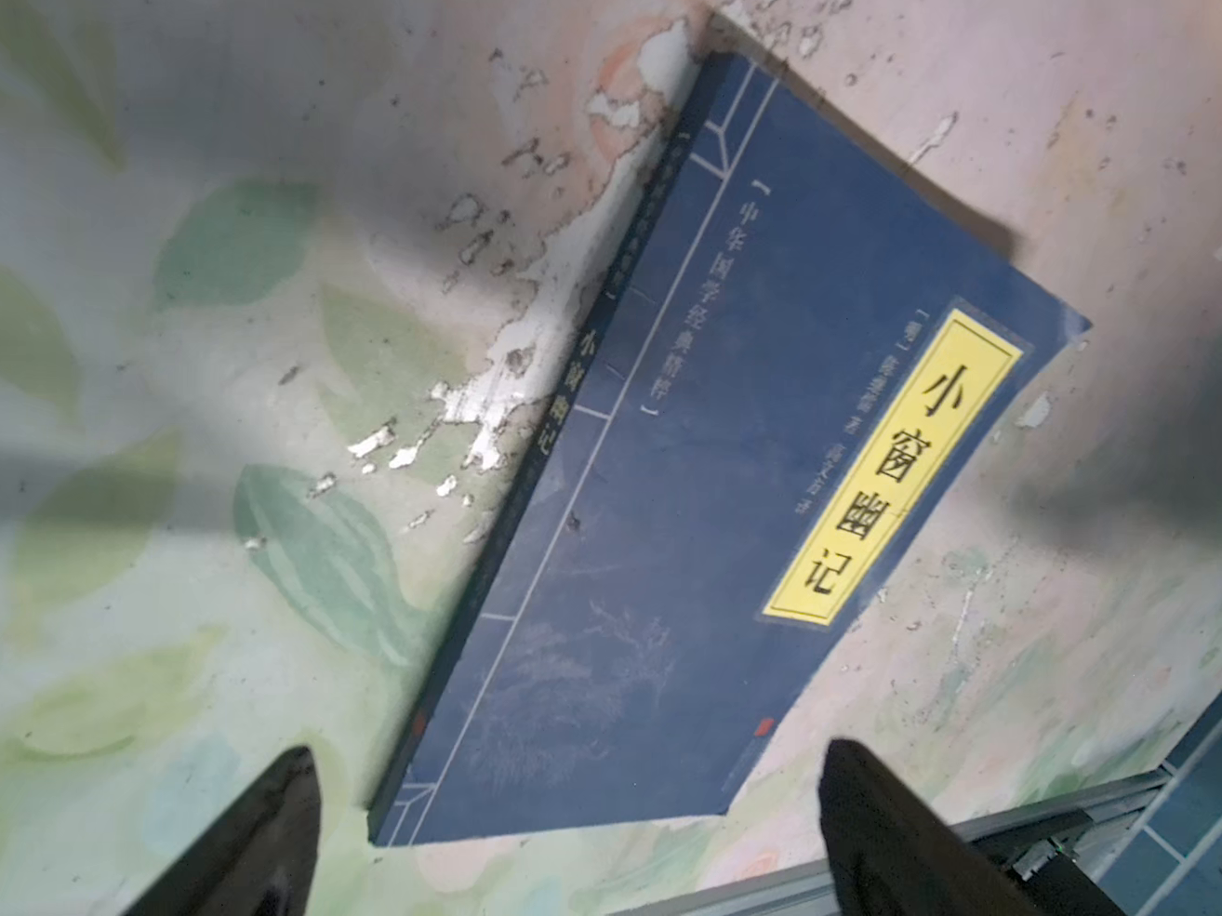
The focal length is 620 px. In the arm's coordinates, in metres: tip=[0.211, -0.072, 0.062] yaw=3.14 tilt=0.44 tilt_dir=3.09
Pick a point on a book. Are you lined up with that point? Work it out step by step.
Book: at (811, 340)
Spot straight below the gripper: (451, 539)
Gap right in the image: about 0.084 m
Gap up in the image: about 0.035 m
Image right, in the arm's axes = (cos(yaw), sin(yaw)) = (cos(3.14), sin(3.14)) = (-1.000, 0.002)
Image up, in the arm's axes = (-sin(yaw), cos(yaw)) = (-0.002, -1.000)
Move = gap right * image right + gap up * image up = 0.084 * (-1.000, 0.002) + 0.035 * (-0.002, -1.000) = (-0.084, -0.035) m
Target = tip + move = (0.211, -0.072) + (-0.084, -0.035) = (0.127, -0.107) m
Length of the move = sqrt((-0.084)^2 + (-0.035)^2) = 0.091 m
Lined up (within 0.02 m)? 0.091 >= 0.02, so no
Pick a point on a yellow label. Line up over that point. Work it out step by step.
Yellow label: at (960, 371)
Spot straight below the gripper: (451, 539)
Gap right in the image: about 0.134 m
Gap up in the image: about 0.021 m
Image right, in the arm's axes = (cos(yaw), sin(yaw)) = (cos(3.14), sin(3.14)) = (-1.000, 0.002)
Image up, in the arm's axes = (-sin(yaw), cos(yaw)) = (-0.002, -1.000)
Move = gap right * image right + gap up * image up = 0.134 * (-1.000, 0.002) + 0.021 * (-0.002, -1.000) = (-0.134, -0.021) m
Target = tip + move = (0.211, -0.072) + (-0.134, -0.021) = (0.077, -0.093) m
Length of the move = sqrt((-0.134)^2 + (-0.021)^2) = 0.136 m
Lined up to begin with (within 0.02 m)? 0.136 >= 0.02, so no
